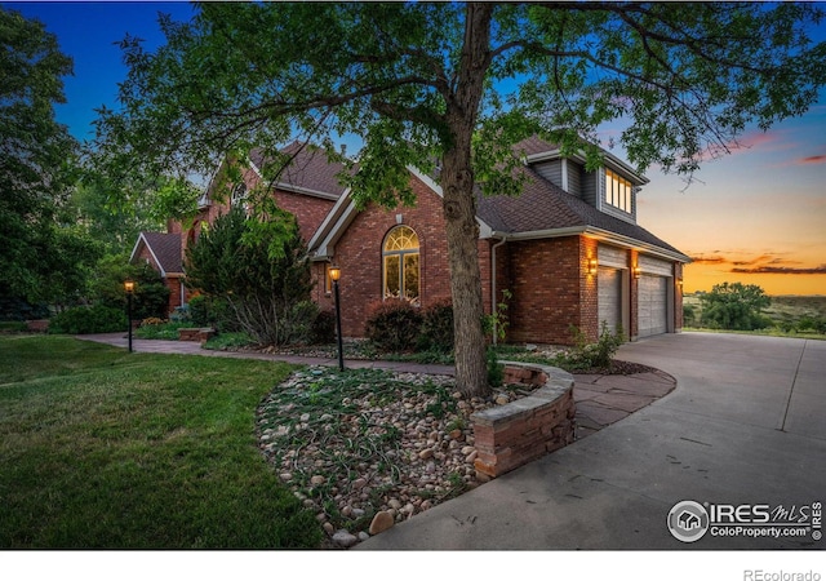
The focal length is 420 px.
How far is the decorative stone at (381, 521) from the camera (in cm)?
246.5
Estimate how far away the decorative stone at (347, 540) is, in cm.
236.3
